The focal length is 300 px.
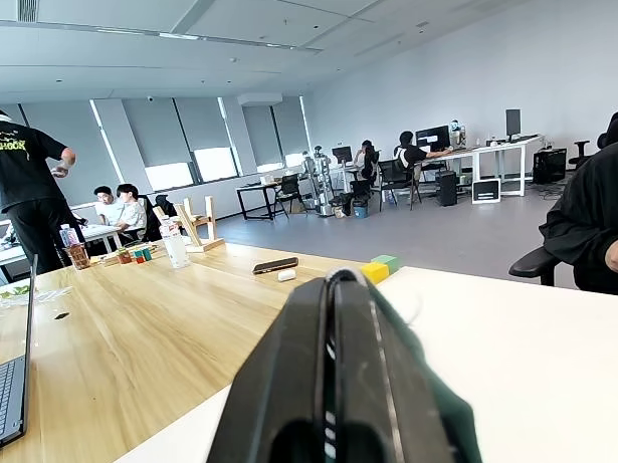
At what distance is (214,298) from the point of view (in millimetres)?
752

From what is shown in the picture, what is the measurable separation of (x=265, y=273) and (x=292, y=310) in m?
0.801

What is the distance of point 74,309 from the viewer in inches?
34.12

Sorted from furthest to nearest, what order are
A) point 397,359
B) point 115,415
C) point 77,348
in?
point 77,348
point 115,415
point 397,359

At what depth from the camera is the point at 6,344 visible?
0.726 metres

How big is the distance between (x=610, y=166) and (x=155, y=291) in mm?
1269

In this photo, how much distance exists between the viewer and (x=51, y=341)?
68.8 cm

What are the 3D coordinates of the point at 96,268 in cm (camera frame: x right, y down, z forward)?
(-85.6, 15.3, 126.1)

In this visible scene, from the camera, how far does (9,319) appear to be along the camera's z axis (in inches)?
34.74

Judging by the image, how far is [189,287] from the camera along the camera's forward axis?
861 mm

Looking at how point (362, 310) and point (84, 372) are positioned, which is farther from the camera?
point (84, 372)

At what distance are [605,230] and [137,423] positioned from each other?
1083mm

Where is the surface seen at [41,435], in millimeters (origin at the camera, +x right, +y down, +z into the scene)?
(-374, 285, 411)

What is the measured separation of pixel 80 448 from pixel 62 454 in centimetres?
2.3

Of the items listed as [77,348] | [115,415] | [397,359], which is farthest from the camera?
[77,348]

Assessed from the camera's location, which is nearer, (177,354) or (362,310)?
(362,310)

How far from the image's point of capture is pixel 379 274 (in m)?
0.672

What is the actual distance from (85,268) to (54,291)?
244mm

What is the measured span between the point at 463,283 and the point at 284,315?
662mm

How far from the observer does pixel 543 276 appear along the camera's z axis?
0.833 meters

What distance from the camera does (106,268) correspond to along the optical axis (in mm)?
1235

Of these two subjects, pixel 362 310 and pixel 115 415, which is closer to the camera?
pixel 362 310

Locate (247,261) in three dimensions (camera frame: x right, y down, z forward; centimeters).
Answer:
(-20.0, 10.0, 99.9)
